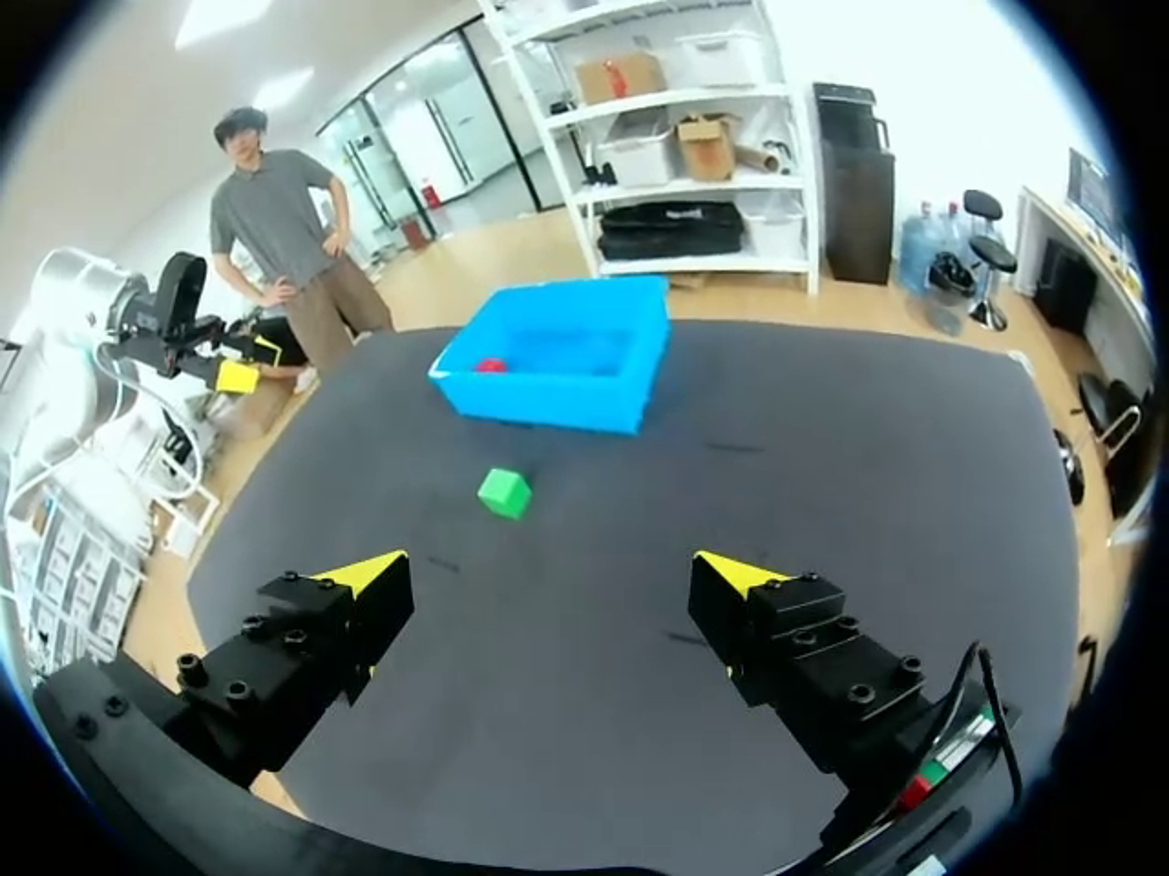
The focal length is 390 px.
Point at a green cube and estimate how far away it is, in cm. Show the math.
Position in the image: (505, 491)
Edge pixels: (483, 482), (527, 504)
Span in the image = √((527 − 483)² + (504 − 482)²) = 49 px
True span ≈ 4.3 cm
Depth = focal length × true span / span in the image = 390 × 4.3 / 49 = 34.2 cm
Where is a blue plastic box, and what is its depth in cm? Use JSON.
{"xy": [578, 345], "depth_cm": 46.2}
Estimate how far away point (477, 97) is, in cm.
264.2
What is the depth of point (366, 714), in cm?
23.2
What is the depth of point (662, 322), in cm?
39.0
